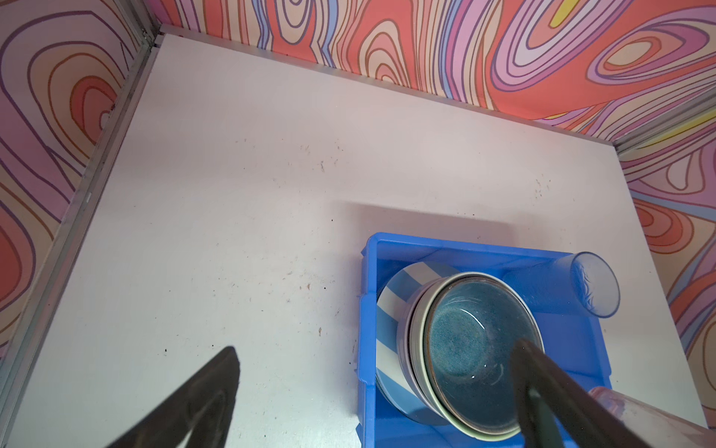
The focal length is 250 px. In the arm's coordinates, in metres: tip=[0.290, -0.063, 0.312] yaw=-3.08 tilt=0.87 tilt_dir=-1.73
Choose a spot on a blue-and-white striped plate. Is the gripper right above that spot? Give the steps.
Blue-and-white striped plate: at (421, 273)
Going straight down, the gripper lands at: (304, 336)
Offset right in the image: about 0.167 m
Offset up in the image: about 0.082 m
Image right, in the arm's axes = (cos(yaw), sin(yaw)) = (cos(-3.08), sin(-3.08)) = (-0.998, -0.062)
Image up, in the arm's axes = (-sin(yaw), cos(yaw)) = (0.062, -0.998)
Move = offset right * image right + offset up * image up = 0.167 * (-0.998, -0.062) + 0.082 * (0.062, -0.998) = (-0.162, -0.092) m
Goal = tip + move = (0.290, -0.063) + (-0.162, -0.092) = (0.128, -0.155) m
Distance to move = sqrt((-0.162)^2 + (-0.092)^2) = 0.186 m
Lined up (within 0.02 m)? 0.186 >= 0.02, so no
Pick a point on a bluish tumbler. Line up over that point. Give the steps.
Bluish tumbler: at (570, 285)
Going straight down, the gripper lands at: (304, 336)
Offset right in the image: about 0.336 m
Offset up in the image: about 0.056 m
Image right, in the arm's axes = (cos(yaw), sin(yaw)) = (cos(-3.08), sin(-3.08)) = (-0.998, -0.062)
Image up, in the arm's axes = (-sin(yaw), cos(yaw)) = (0.062, -0.998)
Move = offset right * image right + offset up * image up = 0.336 * (-0.998, -0.062) + 0.056 * (0.062, -0.998) = (-0.332, -0.077) m
Goal = tip + move = (0.290, -0.063) + (-0.332, -0.077) = (-0.042, -0.140) m
Distance to move = sqrt((-0.332)^2 + (-0.077)^2) = 0.341 m
Already lined up (within 0.02 m)? 0.341 >= 0.02, so no
